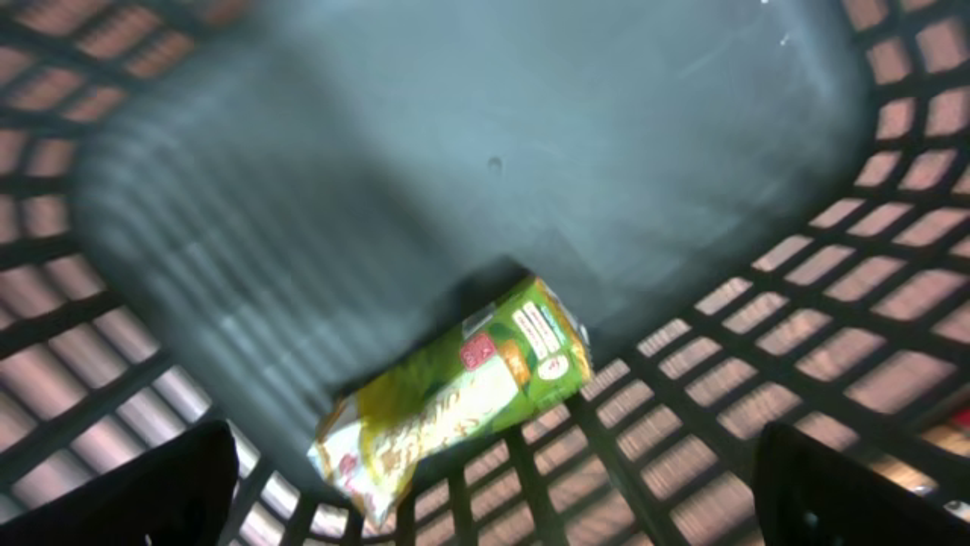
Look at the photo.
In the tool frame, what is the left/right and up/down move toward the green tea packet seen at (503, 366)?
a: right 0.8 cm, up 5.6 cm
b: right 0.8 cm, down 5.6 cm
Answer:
b
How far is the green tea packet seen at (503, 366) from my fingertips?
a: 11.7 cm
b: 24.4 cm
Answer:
a
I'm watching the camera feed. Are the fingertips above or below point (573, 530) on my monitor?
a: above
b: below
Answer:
a
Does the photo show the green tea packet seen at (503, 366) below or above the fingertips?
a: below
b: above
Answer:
b
